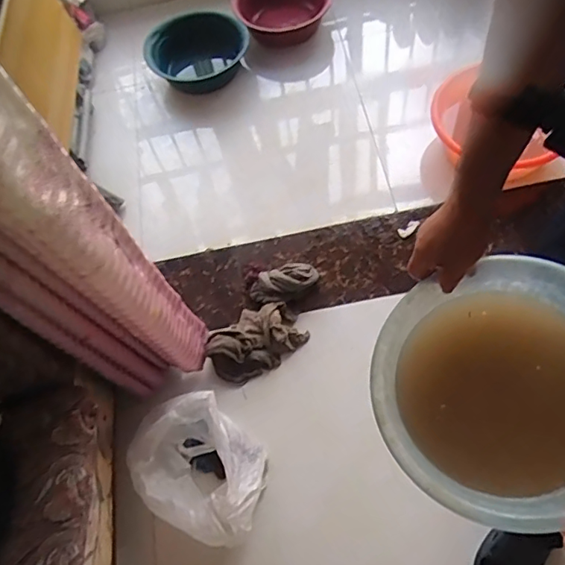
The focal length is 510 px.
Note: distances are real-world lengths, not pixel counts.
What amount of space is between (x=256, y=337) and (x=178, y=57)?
4.077ft

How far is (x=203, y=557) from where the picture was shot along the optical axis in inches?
46.85

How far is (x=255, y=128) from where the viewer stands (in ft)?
8.193

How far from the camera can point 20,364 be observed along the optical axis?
0.950 meters

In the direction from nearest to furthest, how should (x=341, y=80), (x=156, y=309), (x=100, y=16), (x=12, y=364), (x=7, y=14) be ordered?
(x=12, y=364) → (x=156, y=309) → (x=7, y=14) → (x=100, y=16) → (x=341, y=80)

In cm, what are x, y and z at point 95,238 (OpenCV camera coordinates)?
(-30.7, -7.2, 83.9)

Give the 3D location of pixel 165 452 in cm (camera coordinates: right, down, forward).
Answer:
(-27.6, 40.3, 120.9)

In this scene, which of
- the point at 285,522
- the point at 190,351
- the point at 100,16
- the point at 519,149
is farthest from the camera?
the point at 100,16

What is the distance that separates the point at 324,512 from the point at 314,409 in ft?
0.791

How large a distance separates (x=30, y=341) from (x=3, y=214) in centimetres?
32.7

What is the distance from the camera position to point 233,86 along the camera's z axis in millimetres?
2230

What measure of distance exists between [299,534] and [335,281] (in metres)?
0.667

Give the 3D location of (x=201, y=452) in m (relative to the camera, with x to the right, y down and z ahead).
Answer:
(-0.201, 0.424, 1.272)

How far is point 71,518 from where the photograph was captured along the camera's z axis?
2.980ft

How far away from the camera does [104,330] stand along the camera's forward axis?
1068 mm

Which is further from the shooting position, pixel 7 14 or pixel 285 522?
pixel 7 14

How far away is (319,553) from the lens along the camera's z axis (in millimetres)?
1195

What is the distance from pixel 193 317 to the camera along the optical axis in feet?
4.213

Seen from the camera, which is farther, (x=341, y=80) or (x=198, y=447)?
(x=341, y=80)

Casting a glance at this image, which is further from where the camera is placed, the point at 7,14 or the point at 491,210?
the point at 7,14

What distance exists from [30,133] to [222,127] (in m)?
1.701

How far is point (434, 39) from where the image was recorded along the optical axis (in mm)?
2584

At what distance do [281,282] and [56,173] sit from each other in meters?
0.779
